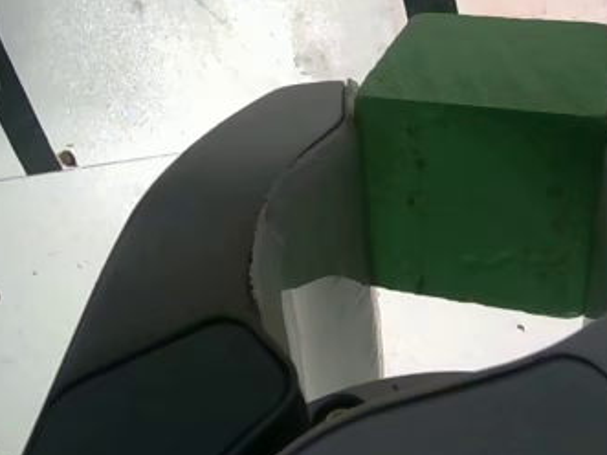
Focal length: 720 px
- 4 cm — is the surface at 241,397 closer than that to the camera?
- no
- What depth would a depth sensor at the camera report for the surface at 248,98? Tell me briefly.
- Depth: 28.3 cm.
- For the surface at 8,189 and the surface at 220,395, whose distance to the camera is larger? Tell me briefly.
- The surface at 8,189 lies farther out.
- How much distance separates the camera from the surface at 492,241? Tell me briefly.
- About 11.0 cm from the camera.
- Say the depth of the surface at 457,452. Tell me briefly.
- The surface at 457,452 sits about 5.8 cm away.
